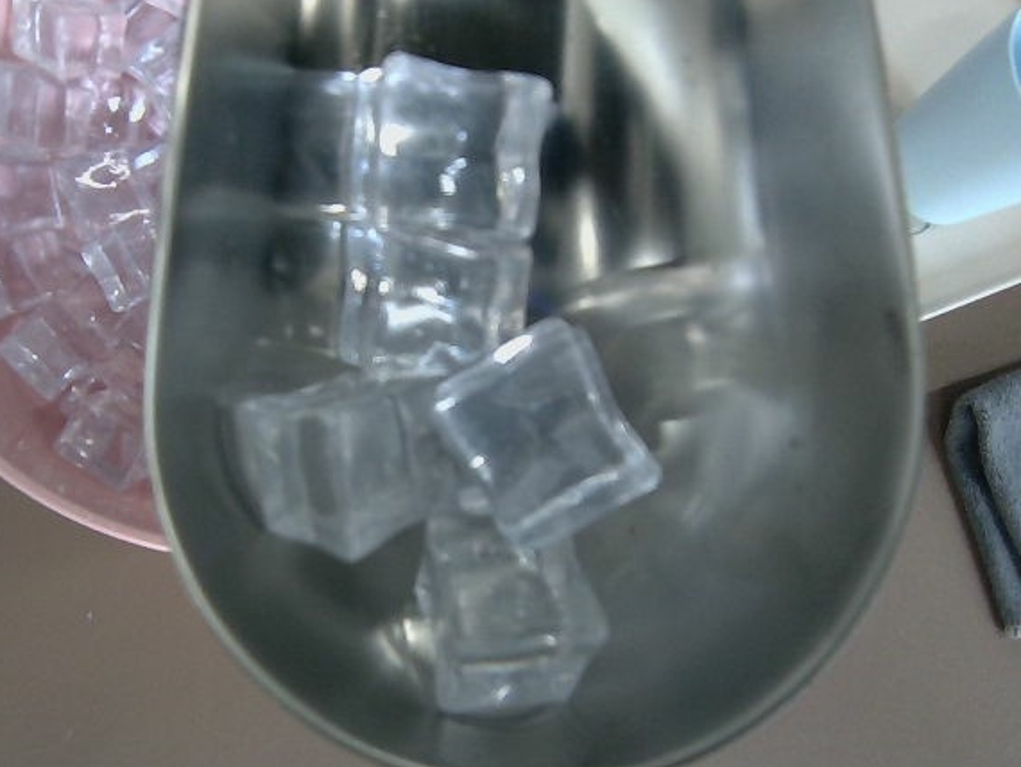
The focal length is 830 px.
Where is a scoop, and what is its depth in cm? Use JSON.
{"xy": [720, 237], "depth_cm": 18.4}
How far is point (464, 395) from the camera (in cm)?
16.7
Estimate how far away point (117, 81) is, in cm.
25.3
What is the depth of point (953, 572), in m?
0.36
